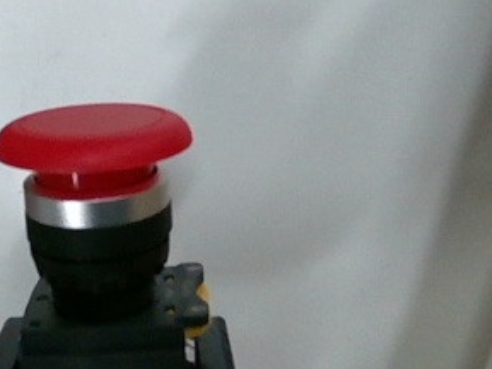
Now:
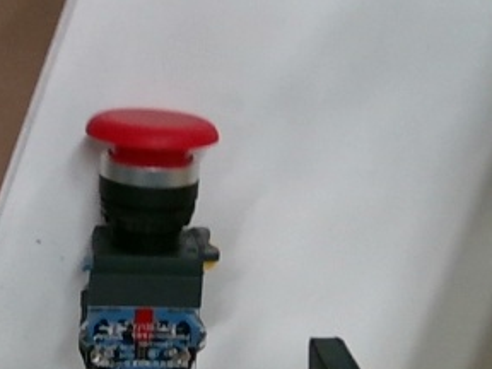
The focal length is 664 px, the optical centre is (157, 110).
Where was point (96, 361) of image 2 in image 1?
moved
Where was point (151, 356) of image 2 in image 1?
moved
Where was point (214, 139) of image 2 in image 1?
moved
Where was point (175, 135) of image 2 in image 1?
moved
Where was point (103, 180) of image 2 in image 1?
moved
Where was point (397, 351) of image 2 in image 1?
[405, 271]
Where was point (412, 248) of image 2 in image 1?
[411, 154]
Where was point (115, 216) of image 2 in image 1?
moved
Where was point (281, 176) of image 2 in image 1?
[248, 84]
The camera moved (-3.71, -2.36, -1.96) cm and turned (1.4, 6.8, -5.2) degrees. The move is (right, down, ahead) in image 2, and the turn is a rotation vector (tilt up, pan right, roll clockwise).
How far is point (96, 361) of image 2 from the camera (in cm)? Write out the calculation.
In image 1: it moved, so can't triangulate
Depth: about 18.7 cm
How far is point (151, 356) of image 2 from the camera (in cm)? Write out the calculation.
In image 1: it moved, so can't triangulate
Depth: about 18.7 cm
